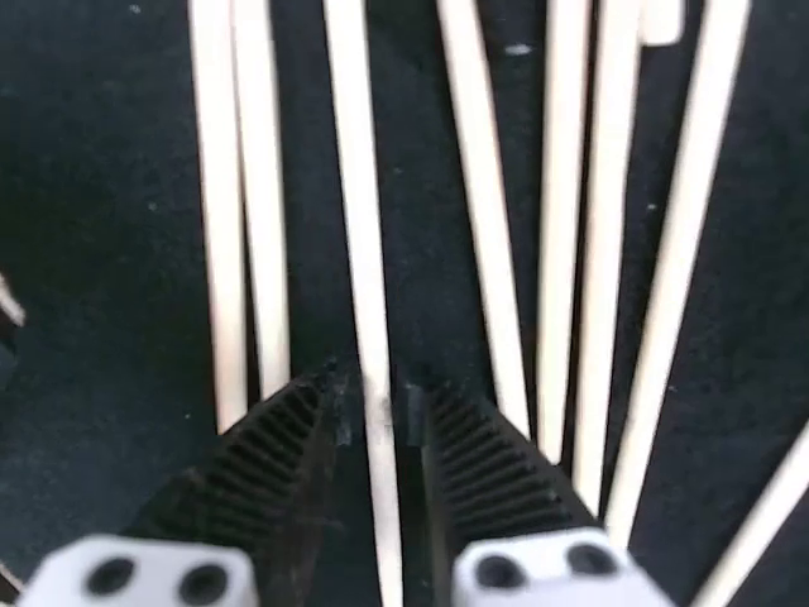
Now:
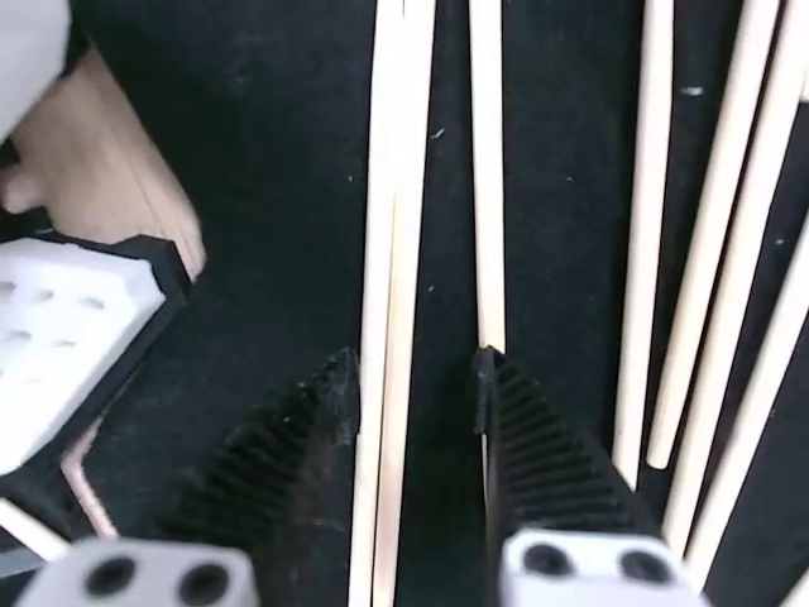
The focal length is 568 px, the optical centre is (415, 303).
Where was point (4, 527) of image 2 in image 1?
out of view
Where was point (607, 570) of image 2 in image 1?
on the gripper
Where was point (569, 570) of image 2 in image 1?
on the gripper
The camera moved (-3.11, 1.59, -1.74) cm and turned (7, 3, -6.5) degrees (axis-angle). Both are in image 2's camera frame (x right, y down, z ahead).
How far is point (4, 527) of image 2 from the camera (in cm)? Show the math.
In image 1: out of view, so can't triangulate
Depth ≈ 14.1 cm
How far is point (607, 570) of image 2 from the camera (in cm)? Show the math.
In image 1: it moves with the camera, so can't triangulate
Depth ≈ 7.5 cm
